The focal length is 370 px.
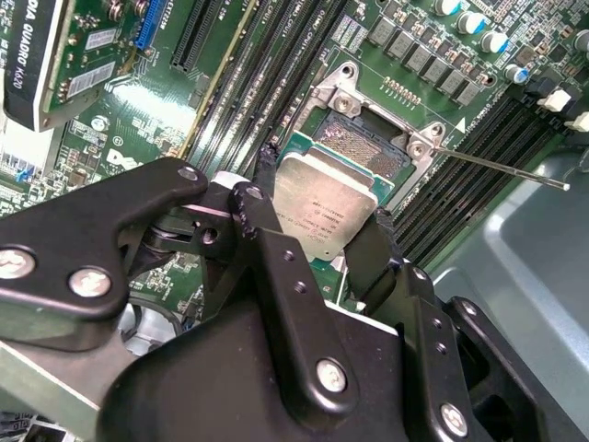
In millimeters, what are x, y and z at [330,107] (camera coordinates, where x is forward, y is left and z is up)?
(174, -18, 53)

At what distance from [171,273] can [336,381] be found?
19.2 cm

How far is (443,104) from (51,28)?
0.532 ft

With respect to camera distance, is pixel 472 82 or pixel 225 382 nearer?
pixel 225 382

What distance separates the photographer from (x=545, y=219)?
0.619ft

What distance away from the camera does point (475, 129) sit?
0.613 feet

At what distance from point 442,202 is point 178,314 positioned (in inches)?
7.28

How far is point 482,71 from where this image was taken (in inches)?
6.76

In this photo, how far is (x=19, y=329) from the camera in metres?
0.055

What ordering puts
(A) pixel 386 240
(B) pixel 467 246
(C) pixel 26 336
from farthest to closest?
(B) pixel 467 246 > (A) pixel 386 240 > (C) pixel 26 336

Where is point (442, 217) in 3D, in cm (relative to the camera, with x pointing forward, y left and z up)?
(21.4, -8.8, 0.1)

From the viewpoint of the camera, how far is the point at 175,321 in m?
0.235

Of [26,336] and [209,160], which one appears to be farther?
[209,160]

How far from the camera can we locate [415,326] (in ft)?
0.298

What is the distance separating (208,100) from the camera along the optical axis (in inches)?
6.90

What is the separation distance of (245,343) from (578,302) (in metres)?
0.161

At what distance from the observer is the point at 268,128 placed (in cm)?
18.2

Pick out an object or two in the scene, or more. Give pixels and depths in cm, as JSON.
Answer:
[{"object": "cpu", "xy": [324, 215], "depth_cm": 14.6}]
